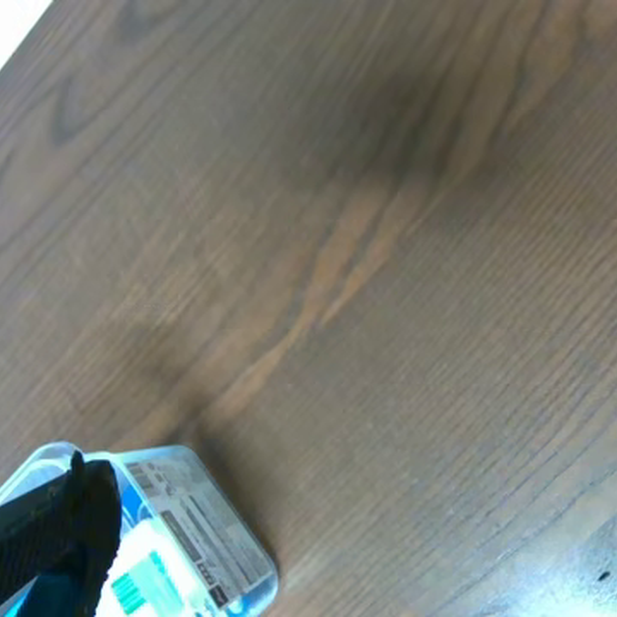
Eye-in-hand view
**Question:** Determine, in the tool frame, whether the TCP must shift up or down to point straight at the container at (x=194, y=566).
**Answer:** down

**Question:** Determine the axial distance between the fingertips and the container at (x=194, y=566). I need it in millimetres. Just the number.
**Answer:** 124

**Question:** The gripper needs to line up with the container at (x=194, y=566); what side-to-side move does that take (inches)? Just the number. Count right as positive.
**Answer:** -3.9

